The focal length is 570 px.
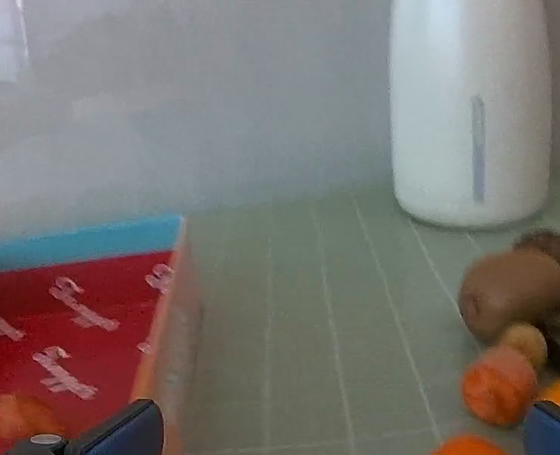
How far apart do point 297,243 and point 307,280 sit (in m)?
0.061

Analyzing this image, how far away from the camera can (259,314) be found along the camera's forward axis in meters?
0.341

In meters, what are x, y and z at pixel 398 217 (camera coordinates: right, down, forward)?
(0.096, -0.009, 0.456)

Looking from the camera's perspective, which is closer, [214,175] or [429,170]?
[429,170]

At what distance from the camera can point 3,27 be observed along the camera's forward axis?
48.6 cm

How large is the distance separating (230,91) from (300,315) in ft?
0.825

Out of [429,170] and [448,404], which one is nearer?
[448,404]

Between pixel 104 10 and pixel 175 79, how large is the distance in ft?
0.315

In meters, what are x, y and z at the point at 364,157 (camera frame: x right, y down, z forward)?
(0.077, -0.065, 0.522)

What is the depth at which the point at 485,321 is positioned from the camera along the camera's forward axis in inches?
10.41

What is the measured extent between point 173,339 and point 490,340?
15.5cm

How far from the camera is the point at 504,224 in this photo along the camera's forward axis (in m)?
0.406

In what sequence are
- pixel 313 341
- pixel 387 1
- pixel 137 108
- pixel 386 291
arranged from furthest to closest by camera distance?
pixel 137 108
pixel 387 1
pixel 386 291
pixel 313 341

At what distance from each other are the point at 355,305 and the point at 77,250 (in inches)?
7.16

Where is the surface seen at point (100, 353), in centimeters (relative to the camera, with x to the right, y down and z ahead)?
(-10.6, 7.1, 31.6)

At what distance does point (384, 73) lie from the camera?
49.6 centimetres

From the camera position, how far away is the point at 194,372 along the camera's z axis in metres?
0.295

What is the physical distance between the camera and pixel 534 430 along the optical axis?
11.8cm

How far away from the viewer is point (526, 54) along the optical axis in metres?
0.372

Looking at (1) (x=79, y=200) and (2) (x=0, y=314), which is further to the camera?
(1) (x=79, y=200)

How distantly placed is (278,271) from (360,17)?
9.58 inches

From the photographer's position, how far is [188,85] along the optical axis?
505 mm

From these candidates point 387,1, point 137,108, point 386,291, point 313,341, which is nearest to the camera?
point 313,341
